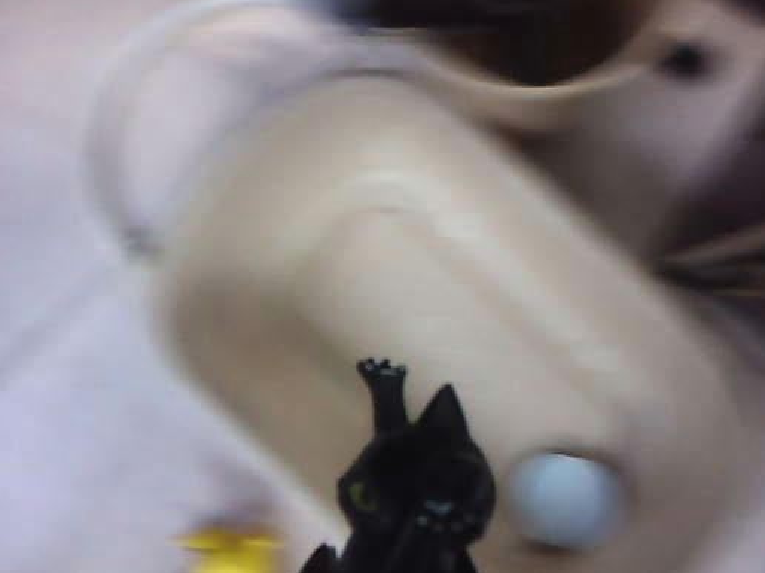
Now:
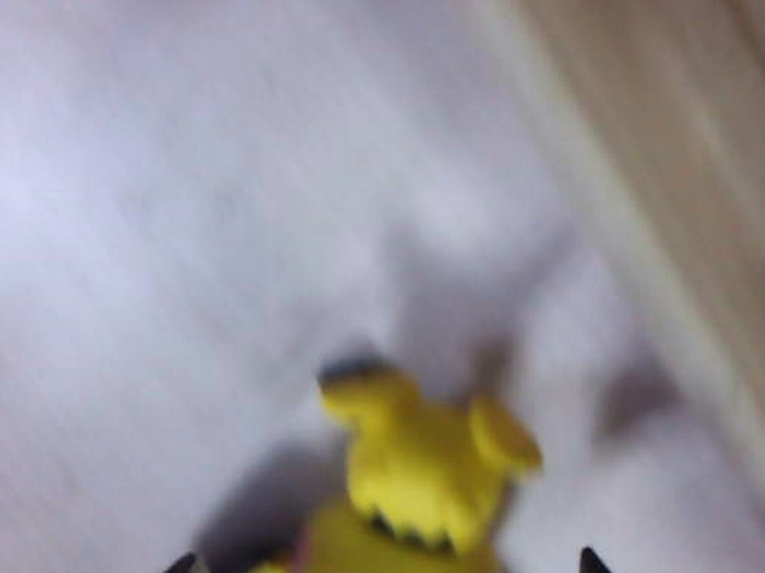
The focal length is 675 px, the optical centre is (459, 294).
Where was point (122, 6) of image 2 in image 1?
[71, 392]
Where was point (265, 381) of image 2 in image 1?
[165, 553]
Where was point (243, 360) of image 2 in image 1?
[152, 546]
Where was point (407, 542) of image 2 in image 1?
out of view
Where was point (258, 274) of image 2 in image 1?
[153, 499]
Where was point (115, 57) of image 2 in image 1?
[70, 415]
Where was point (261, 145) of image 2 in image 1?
[144, 437]
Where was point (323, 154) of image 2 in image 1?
[174, 433]
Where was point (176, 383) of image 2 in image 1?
[119, 568]
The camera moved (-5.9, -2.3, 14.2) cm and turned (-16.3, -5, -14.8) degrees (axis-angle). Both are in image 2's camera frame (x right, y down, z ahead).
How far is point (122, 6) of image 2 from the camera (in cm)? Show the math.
In image 1: (71, 392)
Lens distortion: small
Corrected for the turn = (71, 392) rotated by (16.3, 5, 14.8) degrees = (152, 108)
Parallax in y = 108 − 6 = 102 px
Pixels from centre = 108 − 294 = -186 px
Depth = (focal length × move down − pixels from centre × move ahead) / parallax = (675 × (-2.3) − (-186) × 14.2) / 102 = (-1552.5 − (-2641.2)) / 102 = 1088.7 / 102 = 10.7 cm
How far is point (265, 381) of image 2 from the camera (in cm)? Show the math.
In image 1: (165, 553)
Lens distortion: small
Corrected for the turn = (165, 553) rotated by (16.3, 5, 14.8) degrees = (217, 278)
Parallax in y = 278 − 381 = -103 px
Pixels from centre = 278 − 294 = -16 px
Depth = (focal length × move down − pixels from centre × move ahead) / parallax = (675 × (-2.3) − (-16) × 14.2) / (-103) = (-1552.5 − (-227.2)) / (-103) = -1325.3 / (-103) = 12.9 cm
